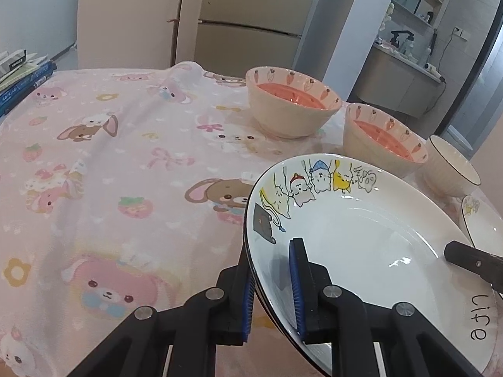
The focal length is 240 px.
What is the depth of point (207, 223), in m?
0.176
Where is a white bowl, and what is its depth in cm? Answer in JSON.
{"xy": [448, 173], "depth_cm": 26.3}
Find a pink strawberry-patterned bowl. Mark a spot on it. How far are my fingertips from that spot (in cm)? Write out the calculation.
Where the fingertips would meet: at (272, 247), depth: about 13.1 cm
Pink strawberry-patterned bowl: at (291, 105), depth: about 22.9 cm
Forward = object depth - fingertip depth = 22.9 - 13.1 = 9.8 cm
Right of the fingertips: about 1.9 cm
Down from the fingertips: about -11.6 cm
Distance = sqrt(forward^2 + right^2 + down^2) = sqrt(9.8^2 + 1.9^2 + (-11.6)^2) = 15.3 cm
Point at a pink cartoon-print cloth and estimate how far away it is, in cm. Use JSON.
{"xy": [106, 197], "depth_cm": 16.1}
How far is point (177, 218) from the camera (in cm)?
17.1
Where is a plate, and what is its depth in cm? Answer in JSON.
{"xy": [380, 235], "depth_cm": 18.8}
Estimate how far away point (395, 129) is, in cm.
30.1
